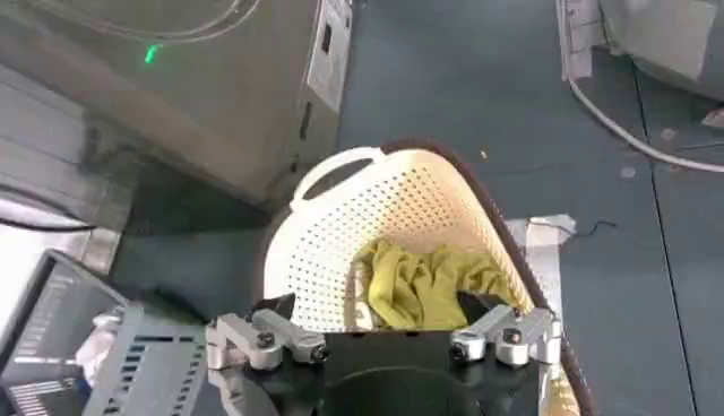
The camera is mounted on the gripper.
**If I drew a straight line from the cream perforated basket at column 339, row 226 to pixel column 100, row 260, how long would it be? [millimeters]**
773 mm

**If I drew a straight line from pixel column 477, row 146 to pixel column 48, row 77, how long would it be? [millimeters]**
521 mm

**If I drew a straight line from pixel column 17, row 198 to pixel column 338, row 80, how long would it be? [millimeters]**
692 mm

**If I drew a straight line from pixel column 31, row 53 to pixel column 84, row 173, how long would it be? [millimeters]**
254 mm

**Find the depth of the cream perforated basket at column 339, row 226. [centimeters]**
47.4 cm

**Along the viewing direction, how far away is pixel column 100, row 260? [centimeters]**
91.9 cm

